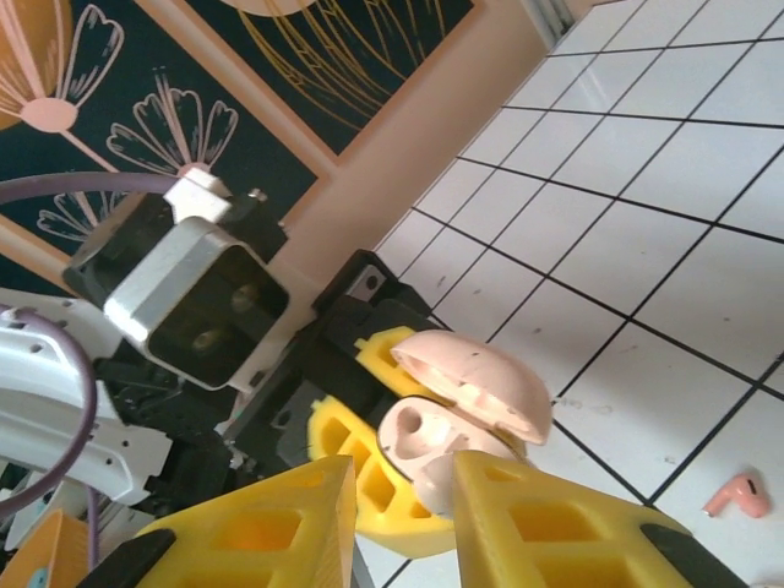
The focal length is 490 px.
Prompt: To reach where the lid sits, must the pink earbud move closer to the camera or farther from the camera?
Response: closer

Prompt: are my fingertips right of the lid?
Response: no

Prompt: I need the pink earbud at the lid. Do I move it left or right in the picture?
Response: left

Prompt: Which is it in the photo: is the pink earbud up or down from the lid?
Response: down

